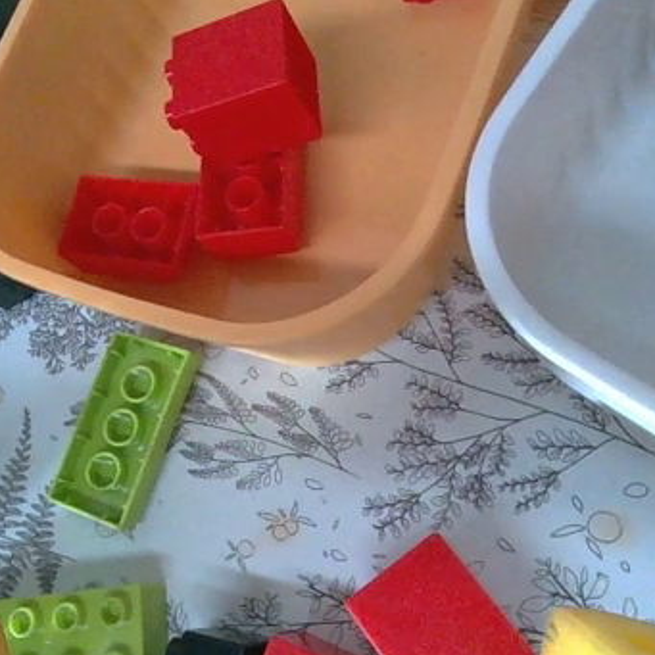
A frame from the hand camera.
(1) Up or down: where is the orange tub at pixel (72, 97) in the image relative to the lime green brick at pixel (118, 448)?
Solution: Up.
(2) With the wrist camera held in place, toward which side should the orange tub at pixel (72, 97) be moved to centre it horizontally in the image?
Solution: Right.
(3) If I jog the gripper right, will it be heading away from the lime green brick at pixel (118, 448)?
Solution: Yes.
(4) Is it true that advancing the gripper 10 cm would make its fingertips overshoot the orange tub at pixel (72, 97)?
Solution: No.
